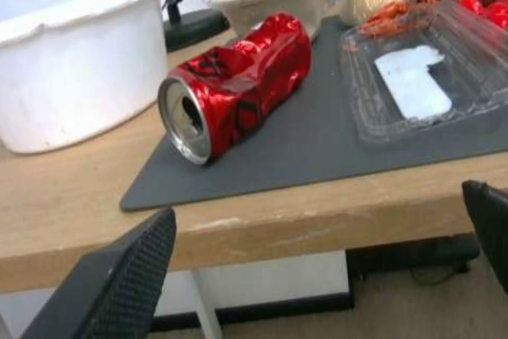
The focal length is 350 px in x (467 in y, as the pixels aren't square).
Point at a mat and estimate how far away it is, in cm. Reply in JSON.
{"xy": [317, 151], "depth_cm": 25.2}
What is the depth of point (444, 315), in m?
1.04
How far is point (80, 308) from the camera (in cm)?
7.6
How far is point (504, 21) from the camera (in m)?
0.29
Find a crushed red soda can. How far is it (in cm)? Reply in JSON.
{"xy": [235, 94], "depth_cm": 25.7}
